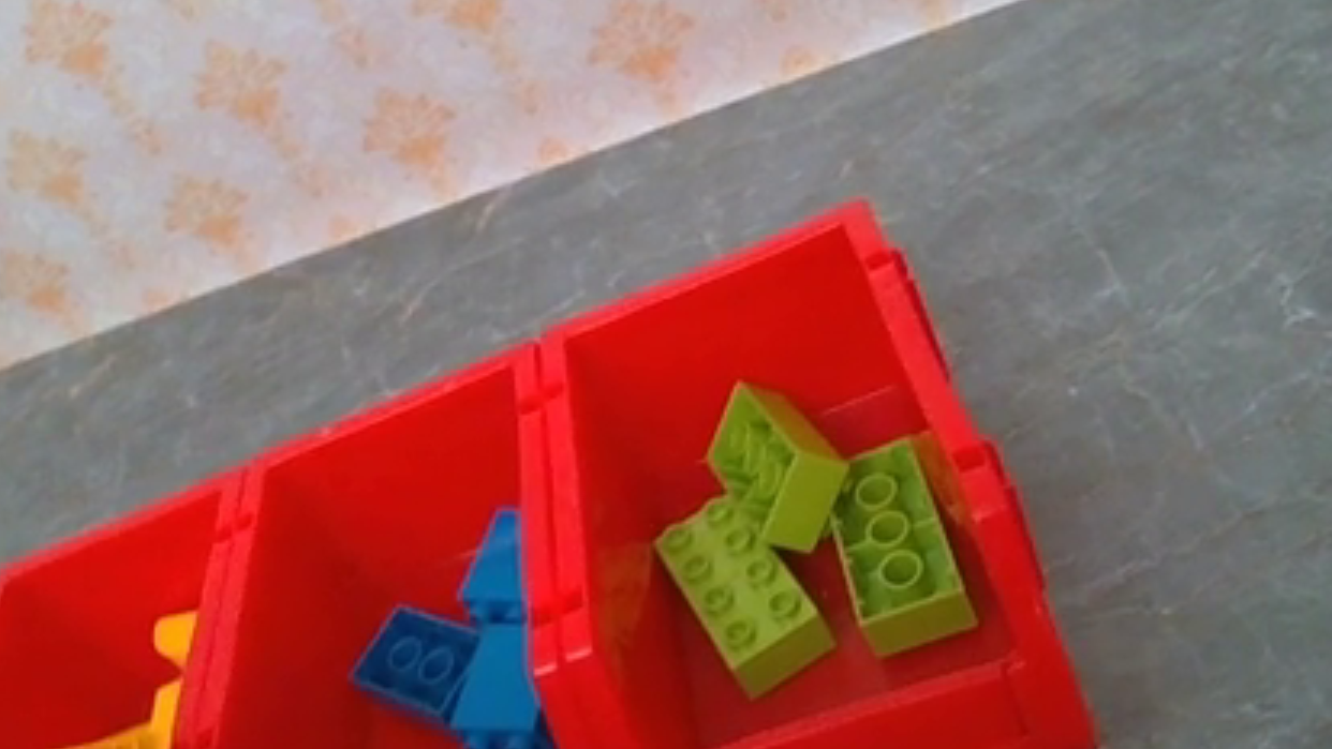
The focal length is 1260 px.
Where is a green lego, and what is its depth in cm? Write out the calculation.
Position in the image: (751, 605)
Opposite edges: (701, 620), (785, 566)
Size in the image = √((785 - 701)² + (620 - 566)²) = 100 px
Real size ≈ 3.1 cm
Depth = focal length · real size / size in the image = 1260 · 3.1 / 100 = 39.1 cm
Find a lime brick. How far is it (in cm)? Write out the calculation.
Position in the image: (908, 599)
Opposite edges: (845, 565), (942, 531)
Size in the image = √((942 - 845)² + (565 - 531)²) = 103 px
Real size ≈ 3.1 cm
Depth = focal length · real size / size in the image = 1260 · 3.1 / 103 = 37.9 cm
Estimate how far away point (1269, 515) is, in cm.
35.9
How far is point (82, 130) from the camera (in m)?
0.716
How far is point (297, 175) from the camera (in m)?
0.724
